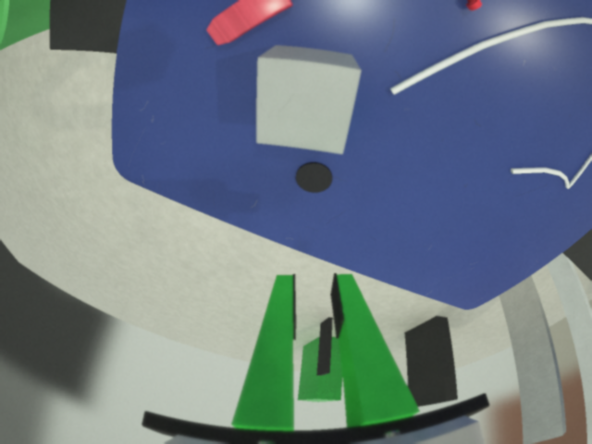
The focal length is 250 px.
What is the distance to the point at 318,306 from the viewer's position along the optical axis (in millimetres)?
1790

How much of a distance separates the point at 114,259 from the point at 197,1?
222.5cm

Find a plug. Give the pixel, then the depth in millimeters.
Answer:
(243, 18), 84 millimeters

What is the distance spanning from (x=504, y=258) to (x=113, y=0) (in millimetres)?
362

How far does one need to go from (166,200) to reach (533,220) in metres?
1.300

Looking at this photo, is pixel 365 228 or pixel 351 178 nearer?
pixel 351 178

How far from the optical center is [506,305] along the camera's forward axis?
3.581 feet

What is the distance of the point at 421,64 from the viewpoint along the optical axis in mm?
95

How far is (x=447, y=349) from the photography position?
5.300 feet

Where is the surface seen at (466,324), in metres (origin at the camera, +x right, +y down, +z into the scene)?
(1.674, 1.002, 1.967)

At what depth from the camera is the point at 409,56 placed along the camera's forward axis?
0.093 meters

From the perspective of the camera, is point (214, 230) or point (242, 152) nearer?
point (242, 152)

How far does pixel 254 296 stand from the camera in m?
1.776

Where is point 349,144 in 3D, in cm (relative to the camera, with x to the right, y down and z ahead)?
(2.9, -4.3, 13.4)

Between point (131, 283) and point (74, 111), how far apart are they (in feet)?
5.685

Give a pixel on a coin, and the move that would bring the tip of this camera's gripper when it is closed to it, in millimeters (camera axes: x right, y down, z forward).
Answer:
(314,177), offset (3, -55, 37)

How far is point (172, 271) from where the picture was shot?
5.495 ft

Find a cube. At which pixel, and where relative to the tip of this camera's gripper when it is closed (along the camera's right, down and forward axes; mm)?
[305,97], offset (-5, -73, -30)

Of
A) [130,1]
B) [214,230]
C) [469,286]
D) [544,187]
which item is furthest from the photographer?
[214,230]

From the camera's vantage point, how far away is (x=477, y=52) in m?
0.082
